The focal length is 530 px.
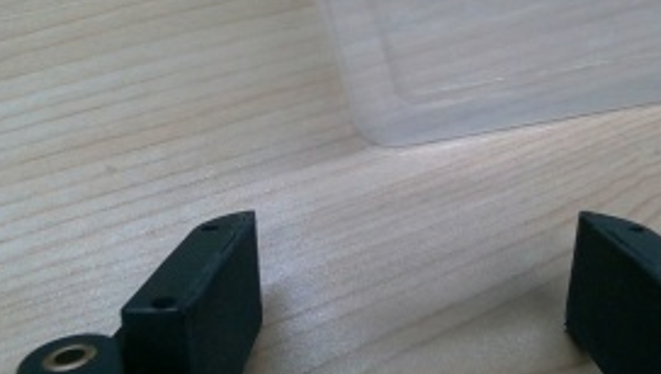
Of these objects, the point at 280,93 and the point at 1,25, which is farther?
the point at 1,25

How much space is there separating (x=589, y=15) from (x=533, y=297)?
9.3 centimetres

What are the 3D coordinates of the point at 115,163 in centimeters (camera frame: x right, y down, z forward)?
(-5.2, -0.5, 13.1)

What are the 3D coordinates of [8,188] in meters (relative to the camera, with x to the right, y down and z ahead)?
(-0.076, 0.001, 0.129)

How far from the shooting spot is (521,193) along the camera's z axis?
0.120 metres

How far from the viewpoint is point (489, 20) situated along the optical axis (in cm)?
15.3

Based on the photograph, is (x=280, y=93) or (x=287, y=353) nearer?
(x=287, y=353)

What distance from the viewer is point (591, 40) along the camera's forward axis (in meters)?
0.147

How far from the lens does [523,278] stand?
0.109m

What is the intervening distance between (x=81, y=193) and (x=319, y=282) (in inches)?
2.40

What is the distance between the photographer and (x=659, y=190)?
0.119 meters

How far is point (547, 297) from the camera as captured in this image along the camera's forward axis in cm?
10.6

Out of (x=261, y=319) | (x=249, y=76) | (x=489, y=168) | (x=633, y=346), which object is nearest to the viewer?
(x=633, y=346)

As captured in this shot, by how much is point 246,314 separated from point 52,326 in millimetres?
50

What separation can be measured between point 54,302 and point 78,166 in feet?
0.115

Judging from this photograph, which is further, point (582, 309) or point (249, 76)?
point (249, 76)

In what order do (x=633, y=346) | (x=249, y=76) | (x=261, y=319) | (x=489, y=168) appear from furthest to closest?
(x=249, y=76) → (x=489, y=168) → (x=261, y=319) → (x=633, y=346)

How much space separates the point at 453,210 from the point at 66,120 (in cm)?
10.0

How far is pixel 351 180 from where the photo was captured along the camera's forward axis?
12.5cm

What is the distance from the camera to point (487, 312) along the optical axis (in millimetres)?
105

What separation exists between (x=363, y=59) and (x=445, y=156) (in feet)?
0.126

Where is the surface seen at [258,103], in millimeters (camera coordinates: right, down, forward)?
(-18, -21, 140)

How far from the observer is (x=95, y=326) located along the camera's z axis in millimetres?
108
